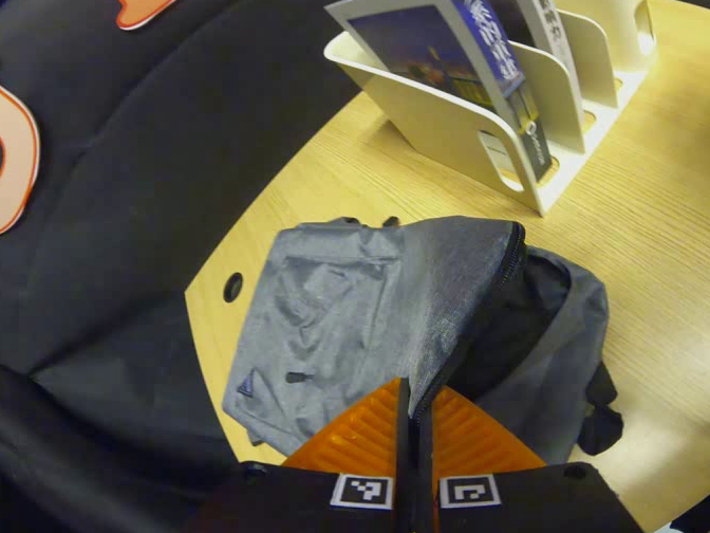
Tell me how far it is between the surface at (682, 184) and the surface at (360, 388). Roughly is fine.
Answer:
approx. 383 mm
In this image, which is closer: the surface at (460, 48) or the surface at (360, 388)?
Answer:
the surface at (460, 48)
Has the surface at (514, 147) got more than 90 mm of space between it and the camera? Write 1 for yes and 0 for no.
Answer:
1
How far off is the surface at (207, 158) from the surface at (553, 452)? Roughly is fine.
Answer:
approx. 634 mm
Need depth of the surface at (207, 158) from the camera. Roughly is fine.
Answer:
approx. 519 mm
